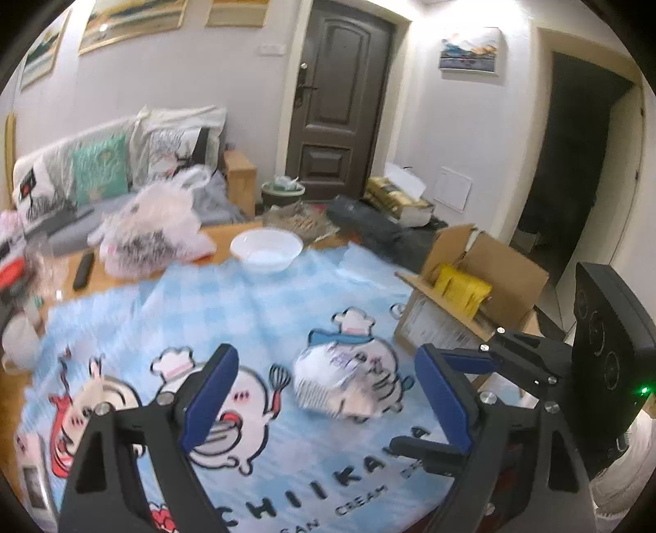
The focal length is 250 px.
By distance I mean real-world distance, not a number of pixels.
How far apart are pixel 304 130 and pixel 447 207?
1.304 m

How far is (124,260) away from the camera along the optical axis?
345mm

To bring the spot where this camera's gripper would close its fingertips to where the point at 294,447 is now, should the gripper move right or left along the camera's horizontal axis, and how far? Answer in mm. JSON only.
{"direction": "left", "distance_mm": 35}

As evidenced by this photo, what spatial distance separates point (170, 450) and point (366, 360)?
31.4 centimetres

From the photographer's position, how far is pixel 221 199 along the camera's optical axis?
3.435ft

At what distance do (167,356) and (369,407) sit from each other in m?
0.269

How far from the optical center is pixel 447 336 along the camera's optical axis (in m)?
0.286

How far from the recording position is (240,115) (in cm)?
135.6

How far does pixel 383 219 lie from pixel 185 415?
50.8cm

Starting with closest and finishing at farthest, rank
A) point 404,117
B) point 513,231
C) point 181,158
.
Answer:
point 181,158
point 513,231
point 404,117

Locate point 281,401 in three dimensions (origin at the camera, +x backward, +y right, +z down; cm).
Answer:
(-26.7, -5.4, 14.5)

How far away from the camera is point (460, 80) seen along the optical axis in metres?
1.273

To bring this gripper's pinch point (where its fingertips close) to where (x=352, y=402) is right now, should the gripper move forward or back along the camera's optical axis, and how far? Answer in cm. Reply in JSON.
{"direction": "forward", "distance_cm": 10.8}

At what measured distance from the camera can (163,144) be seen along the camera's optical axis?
3.545 feet

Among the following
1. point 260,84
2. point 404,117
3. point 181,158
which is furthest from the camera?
point 404,117

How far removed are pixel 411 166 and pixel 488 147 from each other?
79.1 centimetres

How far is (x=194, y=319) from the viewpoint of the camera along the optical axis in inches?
13.60

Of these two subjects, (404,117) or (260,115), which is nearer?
(260,115)

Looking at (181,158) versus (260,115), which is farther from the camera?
(260,115)

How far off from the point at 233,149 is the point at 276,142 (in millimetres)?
315

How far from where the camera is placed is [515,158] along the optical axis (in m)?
1.139

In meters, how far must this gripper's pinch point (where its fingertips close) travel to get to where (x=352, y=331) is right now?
0.257

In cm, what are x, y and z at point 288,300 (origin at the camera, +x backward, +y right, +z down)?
(-41.8, -6.5, 3.8)

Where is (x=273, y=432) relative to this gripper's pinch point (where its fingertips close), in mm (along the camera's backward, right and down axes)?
(-101, -58, 134)

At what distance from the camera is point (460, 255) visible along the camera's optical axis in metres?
0.365

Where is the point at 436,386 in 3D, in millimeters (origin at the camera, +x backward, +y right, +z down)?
(-89, 44, 44)
